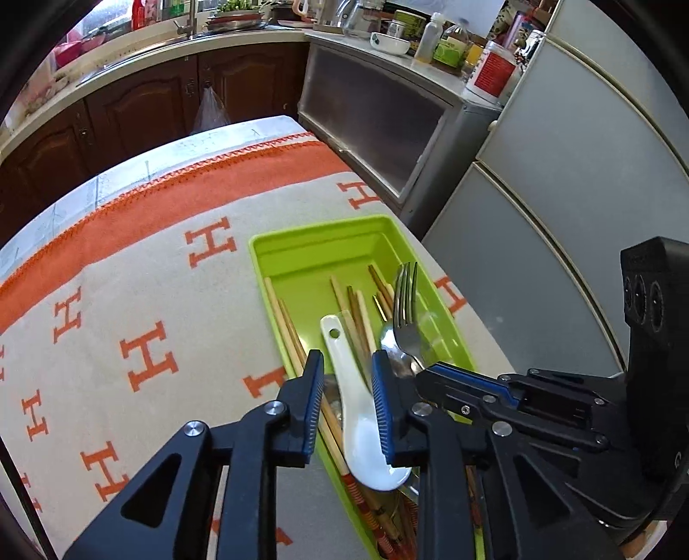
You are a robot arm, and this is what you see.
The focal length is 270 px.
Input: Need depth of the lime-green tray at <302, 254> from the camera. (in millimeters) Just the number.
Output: 206
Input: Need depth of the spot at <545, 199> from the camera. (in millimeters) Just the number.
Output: 355
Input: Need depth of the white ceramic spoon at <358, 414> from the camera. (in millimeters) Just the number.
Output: 149
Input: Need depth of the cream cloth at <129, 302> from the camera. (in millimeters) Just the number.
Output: 174
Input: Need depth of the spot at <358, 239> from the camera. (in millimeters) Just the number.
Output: 220
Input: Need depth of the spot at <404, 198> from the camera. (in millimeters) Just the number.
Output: 626
